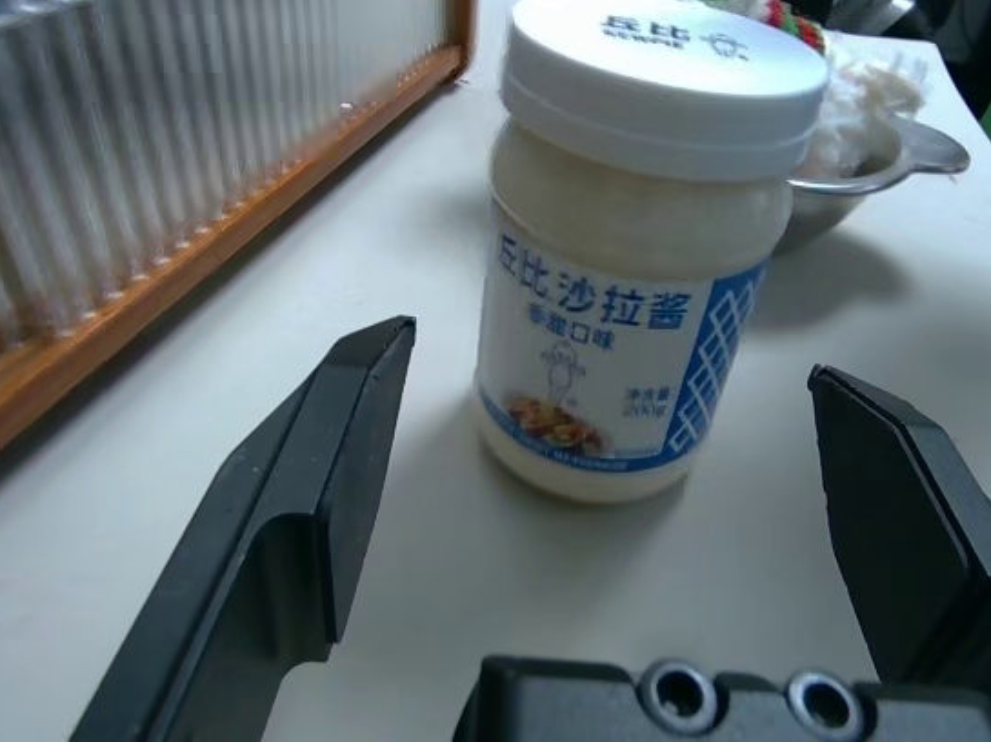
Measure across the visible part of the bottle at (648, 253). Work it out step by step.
Physical size ≈ 6.0 cm
Edge pixels: (494, 228), (765, 273)
Size in pixels = √((765 - 494)² + (273 - 228)²) = 275 px
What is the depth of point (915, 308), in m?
0.279
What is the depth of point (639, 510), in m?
0.187
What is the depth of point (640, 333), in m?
0.153
